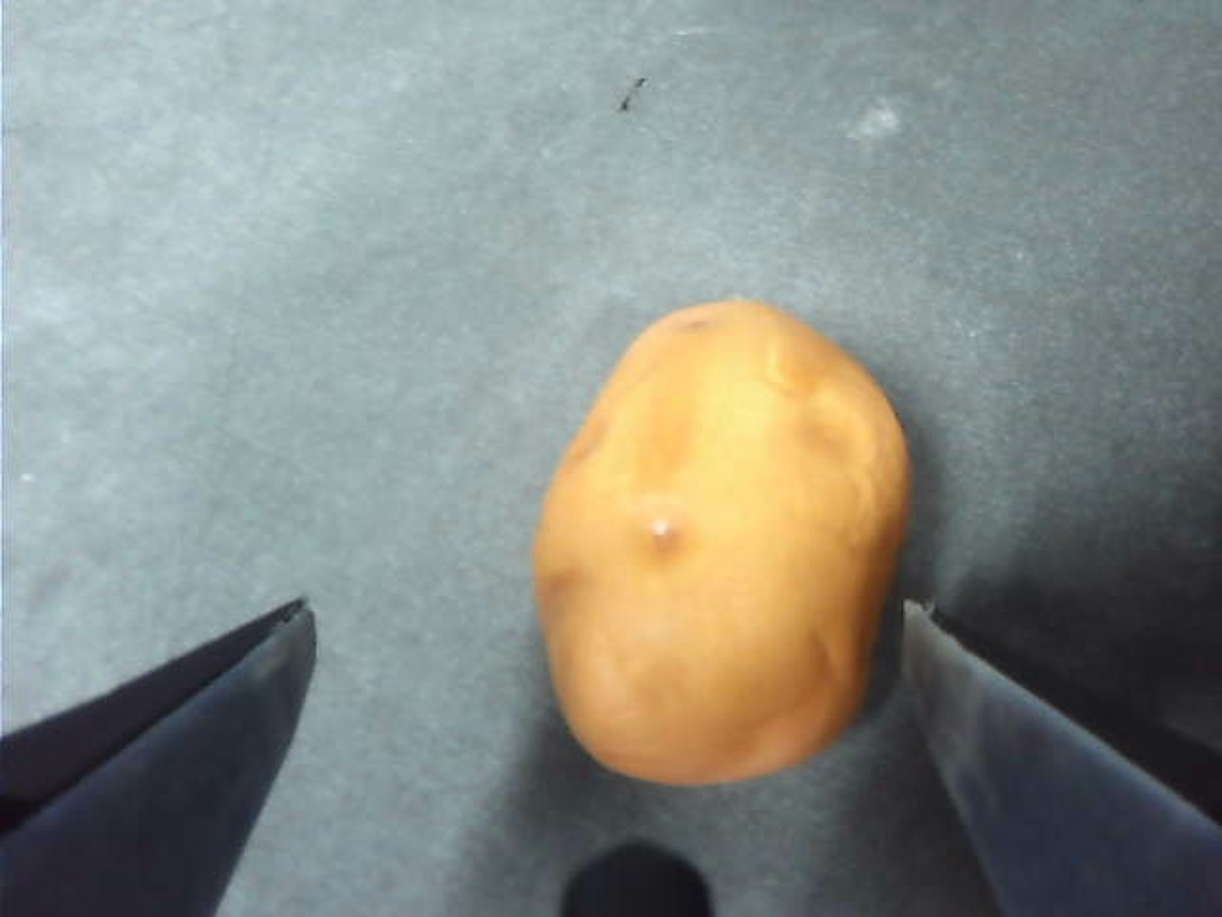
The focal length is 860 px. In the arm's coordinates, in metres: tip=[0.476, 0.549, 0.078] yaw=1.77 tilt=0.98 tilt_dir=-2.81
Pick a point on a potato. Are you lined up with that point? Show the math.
Potato: at (724, 533)
Spot straight below the gripper: (625, 622)
Gap right in the image: about 0.017 m
Gap up in the image: about 0.007 m
Image right, in the arm's axes = (cos(yaw), sin(yaw)) = (cos(1.77), sin(1.77)) = (-0.198, 0.980)
Image up, in the arm's axes = (-sin(yaw), cos(yaw)) = (-0.980, -0.198)
Move = gap right * image right + gap up * image up = 0.017 * (-0.198, 0.980) + 0.007 * (-0.980, -0.198) = (-0.010, 0.015) m
Target = tip + move = (0.476, 0.549) + (-0.010, 0.015) = (0.466, 0.564) m
Length of the move = sqrt((-0.010)^2 + 0.015^2) = 0.018 m
Lined up (within 0.02 m)? 0.018 < 0.02, so yes
